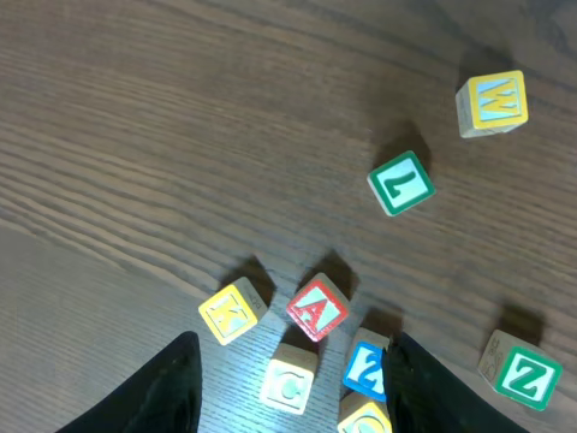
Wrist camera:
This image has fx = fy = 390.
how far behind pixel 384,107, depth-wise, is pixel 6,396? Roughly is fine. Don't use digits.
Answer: five centimetres
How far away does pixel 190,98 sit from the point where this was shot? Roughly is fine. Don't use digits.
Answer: twenty-nine centimetres
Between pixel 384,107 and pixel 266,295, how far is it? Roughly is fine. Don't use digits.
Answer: fifteen centimetres
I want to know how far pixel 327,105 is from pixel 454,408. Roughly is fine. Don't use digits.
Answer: twenty-three centimetres
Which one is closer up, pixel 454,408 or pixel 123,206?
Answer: pixel 454,408
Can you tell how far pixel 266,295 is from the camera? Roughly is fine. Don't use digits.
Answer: twenty-eight centimetres
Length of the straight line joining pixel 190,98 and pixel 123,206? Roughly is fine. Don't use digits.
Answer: ten centimetres
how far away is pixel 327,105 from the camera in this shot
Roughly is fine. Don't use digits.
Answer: twenty-seven centimetres
